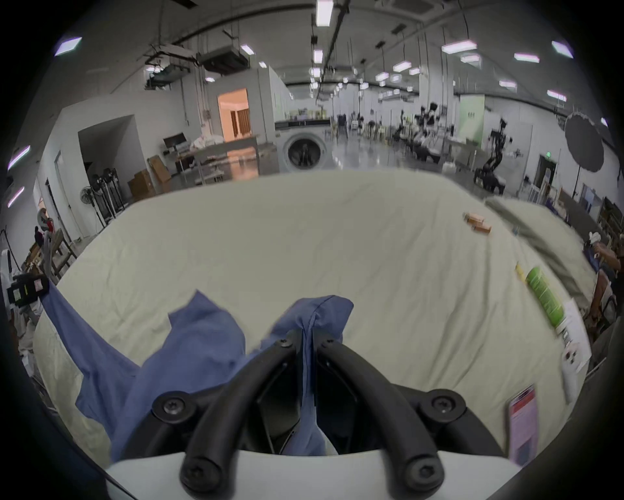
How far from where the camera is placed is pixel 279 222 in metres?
0.463

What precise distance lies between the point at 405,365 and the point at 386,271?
0.168 m

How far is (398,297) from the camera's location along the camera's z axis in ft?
0.891

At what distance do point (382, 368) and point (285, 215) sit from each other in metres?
0.417

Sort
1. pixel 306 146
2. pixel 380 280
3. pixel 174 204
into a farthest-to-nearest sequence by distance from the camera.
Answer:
pixel 306 146 → pixel 174 204 → pixel 380 280

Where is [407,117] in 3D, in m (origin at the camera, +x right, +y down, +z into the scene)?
(3.942, -5.507, 5.686)

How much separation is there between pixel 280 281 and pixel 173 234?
41.8cm

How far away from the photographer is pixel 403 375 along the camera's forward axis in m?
0.181

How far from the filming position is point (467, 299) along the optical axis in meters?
0.245

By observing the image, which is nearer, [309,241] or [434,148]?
[309,241]

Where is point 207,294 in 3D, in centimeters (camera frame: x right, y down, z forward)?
(-18.9, 7.9, 29.4)

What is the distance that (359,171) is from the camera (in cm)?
78.8

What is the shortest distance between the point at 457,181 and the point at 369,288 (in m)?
3.877

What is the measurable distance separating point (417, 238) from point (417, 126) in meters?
5.985

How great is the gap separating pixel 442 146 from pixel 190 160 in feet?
24.710

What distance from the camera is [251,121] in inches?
204.84

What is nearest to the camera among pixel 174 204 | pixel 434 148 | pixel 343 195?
pixel 343 195

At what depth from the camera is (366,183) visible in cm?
65.4

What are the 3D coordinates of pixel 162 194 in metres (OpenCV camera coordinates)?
(-3.278, -1.220, 3.039)

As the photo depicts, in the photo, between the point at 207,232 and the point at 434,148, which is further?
the point at 434,148

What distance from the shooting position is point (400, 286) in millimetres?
287

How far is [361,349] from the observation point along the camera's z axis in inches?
8.53

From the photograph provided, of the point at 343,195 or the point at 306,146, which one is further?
the point at 306,146
